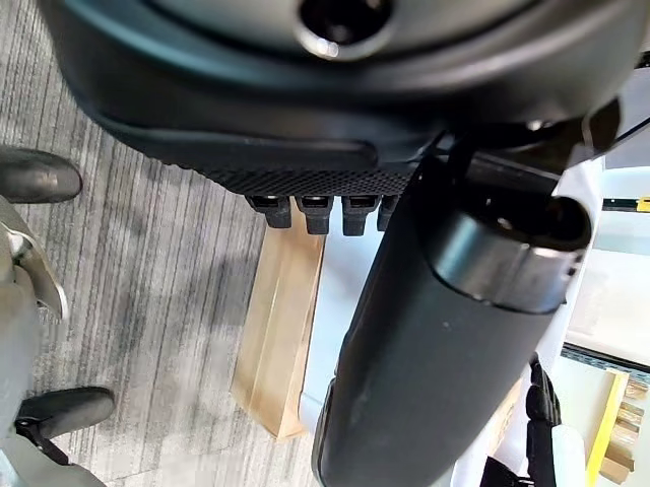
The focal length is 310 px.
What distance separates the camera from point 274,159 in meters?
0.057

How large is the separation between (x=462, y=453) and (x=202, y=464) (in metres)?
0.768

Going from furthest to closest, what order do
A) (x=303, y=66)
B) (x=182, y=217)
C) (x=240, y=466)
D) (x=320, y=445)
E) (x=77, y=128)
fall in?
(x=240, y=466)
(x=182, y=217)
(x=77, y=128)
(x=320, y=445)
(x=303, y=66)

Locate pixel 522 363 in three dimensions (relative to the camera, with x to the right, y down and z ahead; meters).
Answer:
(0.037, 0.022, 0.061)

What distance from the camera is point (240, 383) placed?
0.630m

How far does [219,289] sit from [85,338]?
0.691ft

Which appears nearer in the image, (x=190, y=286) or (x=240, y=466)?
(x=190, y=286)

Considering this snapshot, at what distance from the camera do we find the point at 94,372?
1.635ft

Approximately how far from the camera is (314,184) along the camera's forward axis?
96 mm

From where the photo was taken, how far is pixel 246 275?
612mm

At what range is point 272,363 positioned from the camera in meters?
0.580

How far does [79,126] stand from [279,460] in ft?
2.747

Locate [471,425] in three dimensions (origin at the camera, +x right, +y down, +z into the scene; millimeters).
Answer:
(29, 38, 68)

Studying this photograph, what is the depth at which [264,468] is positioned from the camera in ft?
2.526

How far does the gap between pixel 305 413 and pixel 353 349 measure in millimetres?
547

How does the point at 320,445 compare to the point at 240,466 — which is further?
the point at 240,466

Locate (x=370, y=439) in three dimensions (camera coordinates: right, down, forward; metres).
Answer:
(0.007, 0.044, 0.074)

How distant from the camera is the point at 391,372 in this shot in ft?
0.212

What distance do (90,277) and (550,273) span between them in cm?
59.2

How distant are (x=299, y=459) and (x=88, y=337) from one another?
0.646 meters

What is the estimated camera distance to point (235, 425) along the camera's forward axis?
0.680m

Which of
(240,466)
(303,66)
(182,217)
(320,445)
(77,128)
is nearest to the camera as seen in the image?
(303,66)

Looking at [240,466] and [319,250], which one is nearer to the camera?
[319,250]
